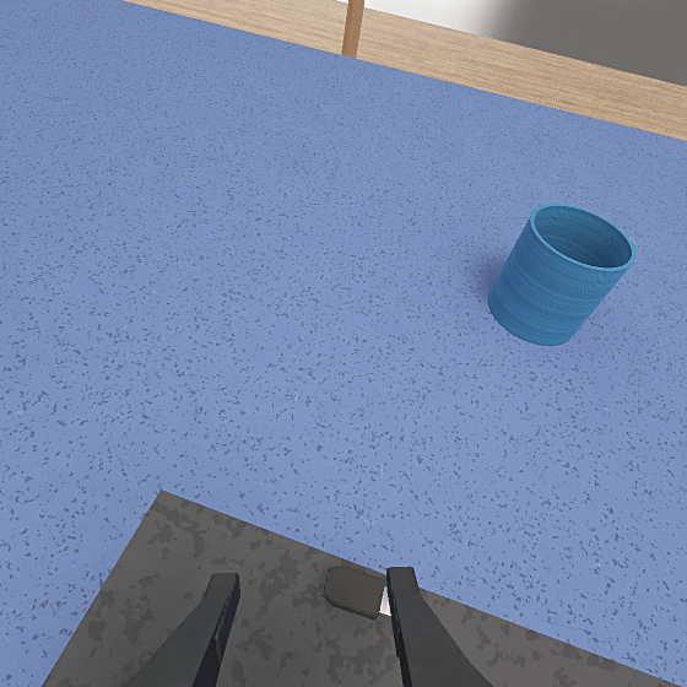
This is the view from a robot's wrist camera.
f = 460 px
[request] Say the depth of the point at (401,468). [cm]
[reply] 28.3
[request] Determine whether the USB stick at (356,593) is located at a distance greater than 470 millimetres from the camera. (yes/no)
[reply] no
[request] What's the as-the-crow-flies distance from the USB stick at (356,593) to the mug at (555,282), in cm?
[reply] 24.1
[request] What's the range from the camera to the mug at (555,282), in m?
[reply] 0.327
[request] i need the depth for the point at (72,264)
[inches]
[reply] 13.8
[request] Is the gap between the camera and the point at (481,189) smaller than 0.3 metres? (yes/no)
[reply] no
